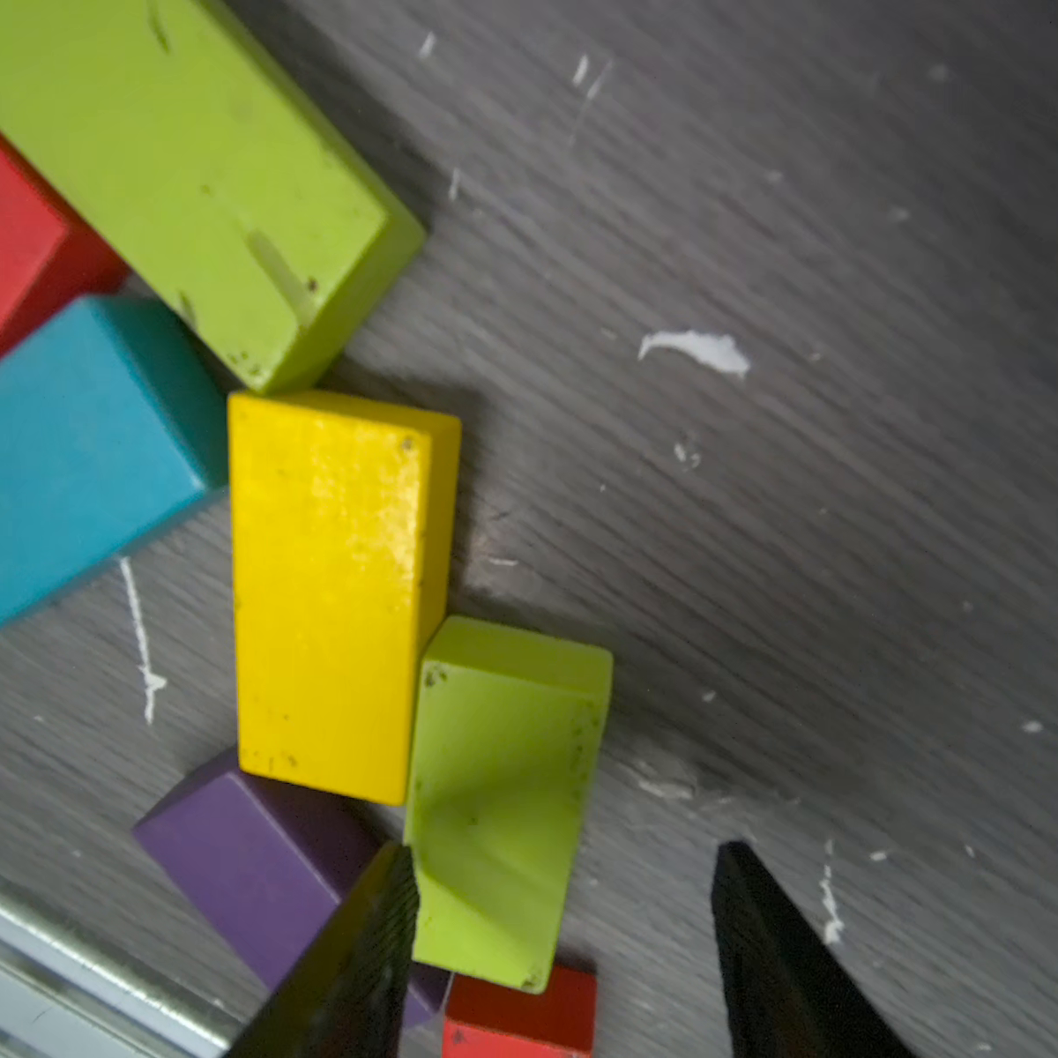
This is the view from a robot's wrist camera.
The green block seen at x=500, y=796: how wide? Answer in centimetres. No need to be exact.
3 cm
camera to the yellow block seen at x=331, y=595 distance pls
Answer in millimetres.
88 mm
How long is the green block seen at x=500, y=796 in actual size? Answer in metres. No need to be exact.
0.06 m
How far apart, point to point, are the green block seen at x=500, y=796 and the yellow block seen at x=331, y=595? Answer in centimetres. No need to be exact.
4 cm
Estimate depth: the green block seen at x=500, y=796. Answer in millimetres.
96 mm
